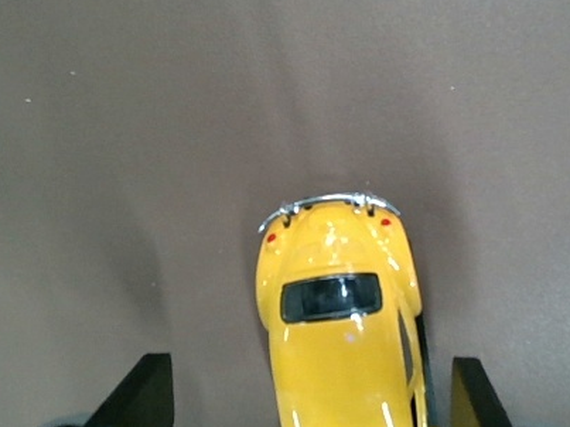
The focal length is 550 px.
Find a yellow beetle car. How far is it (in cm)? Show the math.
Location: (338, 297)
Endpoints: (272, 369), (422, 346)
Span in pixels = sqrt((422 - 272)**2 + (369 - 346)**2) = 152 px
True span ~ 4.2 cm
Depth = focal length * true span / span in pixels = 550 * 4.2 / 152 = 15.2 cm
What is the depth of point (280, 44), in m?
0.16
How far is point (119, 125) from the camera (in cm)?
17.0
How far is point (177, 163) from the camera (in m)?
0.17
